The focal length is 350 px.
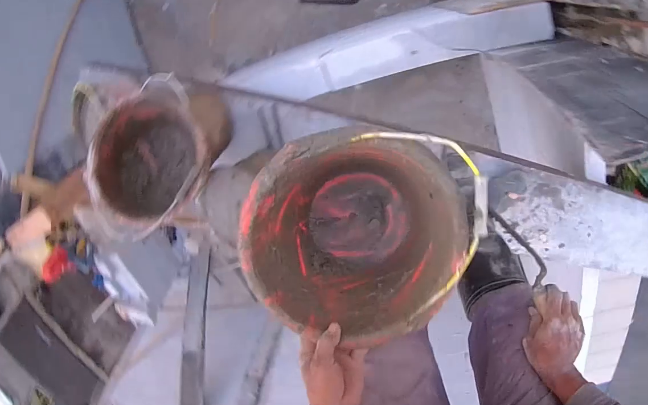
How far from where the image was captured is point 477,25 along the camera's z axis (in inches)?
27.89

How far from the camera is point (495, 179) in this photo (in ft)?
2.78

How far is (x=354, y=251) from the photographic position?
630 mm

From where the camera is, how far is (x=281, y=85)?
0.90 meters

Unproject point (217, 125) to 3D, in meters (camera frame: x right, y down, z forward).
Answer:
(-0.271, -0.182, 0.828)

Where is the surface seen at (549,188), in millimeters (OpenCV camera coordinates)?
(624, -33, 833)

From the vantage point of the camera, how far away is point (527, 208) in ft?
2.94

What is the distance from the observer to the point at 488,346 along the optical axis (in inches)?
21.28

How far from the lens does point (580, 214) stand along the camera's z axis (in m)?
0.85

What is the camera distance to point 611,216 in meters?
0.84

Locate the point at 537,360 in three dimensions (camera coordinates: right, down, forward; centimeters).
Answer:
(30.5, 25.1, 42.0)

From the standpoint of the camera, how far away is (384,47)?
796 millimetres
